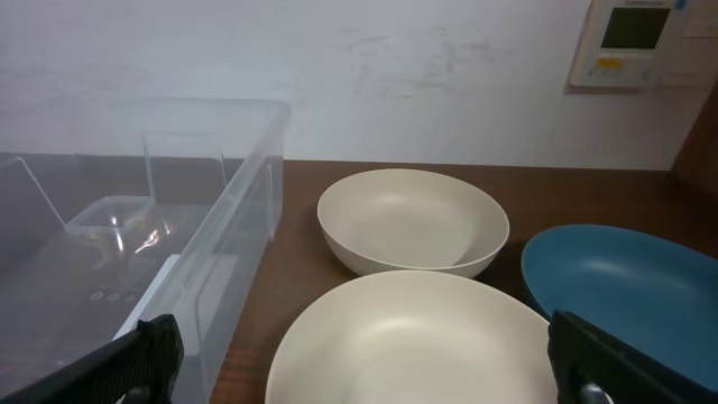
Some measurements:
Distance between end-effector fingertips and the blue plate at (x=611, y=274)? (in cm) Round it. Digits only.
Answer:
39
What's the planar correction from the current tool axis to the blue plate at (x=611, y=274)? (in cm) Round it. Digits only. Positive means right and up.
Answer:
[26, -15]
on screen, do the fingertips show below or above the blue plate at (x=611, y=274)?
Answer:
below
